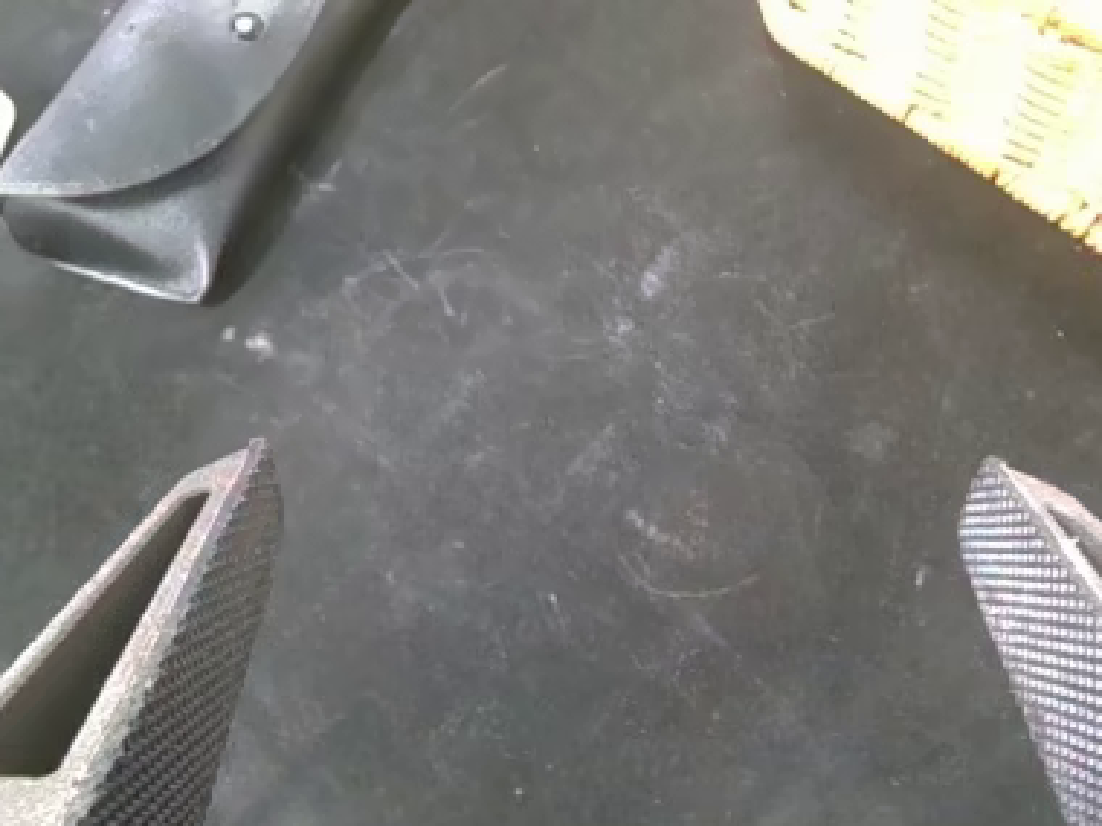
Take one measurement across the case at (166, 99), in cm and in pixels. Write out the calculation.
True span ≈ 7.0 cm
Edge pixels: (90, 51), (276, 169)
Apparent span = √((276 − 90)² + (169 − 51)²) = 220 px
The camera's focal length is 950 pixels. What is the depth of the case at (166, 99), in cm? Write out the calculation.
Depth = focal length × true span ÷ apparent span = 950 × 7.0 ÷ 220 = 30.2 cm
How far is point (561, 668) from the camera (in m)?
0.259
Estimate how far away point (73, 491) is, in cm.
29.9
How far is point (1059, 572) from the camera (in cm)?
10.9
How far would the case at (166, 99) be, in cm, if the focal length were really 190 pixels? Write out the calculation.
Depth = focal length × true span ÷ apparent span = 190 × 7.0 ÷ 220 = 6.0 cm
